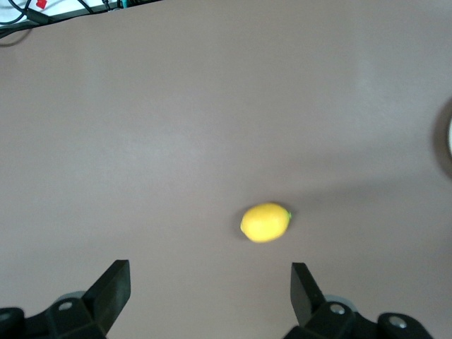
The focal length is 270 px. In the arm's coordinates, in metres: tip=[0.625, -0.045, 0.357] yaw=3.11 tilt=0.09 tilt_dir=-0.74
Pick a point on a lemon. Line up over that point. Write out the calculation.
Lemon: at (264, 222)
Where the gripper would land: (236, 199)
Gap right in the picture: about 0.051 m
Gap up in the picture: about -0.034 m
Picture right, in the arm's axes = (cos(yaw), sin(yaw)) = (cos(3.11), sin(3.11)) = (-1.000, 0.032)
Picture up, in the arm's axes = (-sin(yaw), cos(yaw)) = (-0.032, -1.000)
Move = gap right * picture right + gap up * picture up = 0.051 * (-1.000, 0.032) + (-0.034) * (-0.032, -1.000) = (-0.050, 0.036) m
Goal = tip + move = (0.625, -0.045) + (-0.050, 0.036) = (0.575, -0.009) m
Distance to move = sqrt((-0.050)^2 + 0.036^2) = 0.062 m
Lined up to begin with (within 0.02 m)? 0.062 >= 0.02, so no
